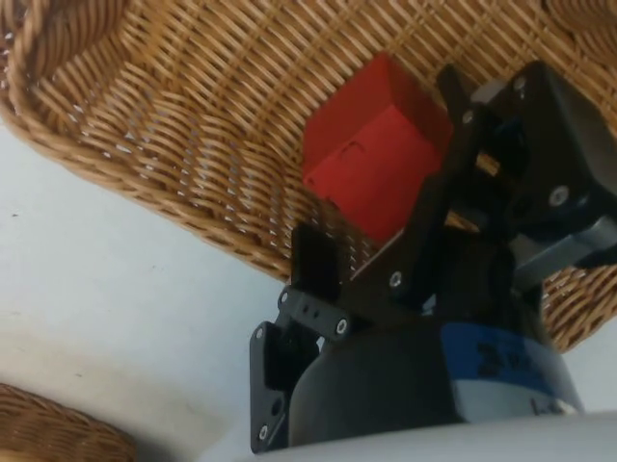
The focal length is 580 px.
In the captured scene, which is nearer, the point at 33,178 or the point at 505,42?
the point at 505,42

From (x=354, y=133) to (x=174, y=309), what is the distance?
20.9 centimetres

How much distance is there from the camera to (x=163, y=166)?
0.814 ft

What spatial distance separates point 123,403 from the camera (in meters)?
0.449

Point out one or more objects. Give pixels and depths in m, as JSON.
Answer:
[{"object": "cube", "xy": [376, 161], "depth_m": 0.230}]

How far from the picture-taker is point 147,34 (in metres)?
0.255

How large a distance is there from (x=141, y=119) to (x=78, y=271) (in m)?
0.145

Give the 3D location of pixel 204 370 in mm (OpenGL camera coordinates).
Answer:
(-76, -93, -423)

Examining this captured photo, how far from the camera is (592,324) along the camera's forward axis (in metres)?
0.302

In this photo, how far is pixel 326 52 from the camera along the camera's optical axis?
0.260 metres

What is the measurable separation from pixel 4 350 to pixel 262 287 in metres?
0.191

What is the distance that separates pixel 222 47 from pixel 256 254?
0.092 metres

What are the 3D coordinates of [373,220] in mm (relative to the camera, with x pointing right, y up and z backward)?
(27, 9, -248)

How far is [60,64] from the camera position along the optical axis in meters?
0.228

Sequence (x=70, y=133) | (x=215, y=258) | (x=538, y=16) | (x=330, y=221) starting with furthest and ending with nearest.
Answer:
(x=215, y=258) > (x=330, y=221) > (x=538, y=16) > (x=70, y=133)

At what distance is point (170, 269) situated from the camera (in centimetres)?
36.0

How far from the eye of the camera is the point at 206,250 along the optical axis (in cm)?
35.0

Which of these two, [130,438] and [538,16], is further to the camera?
[130,438]
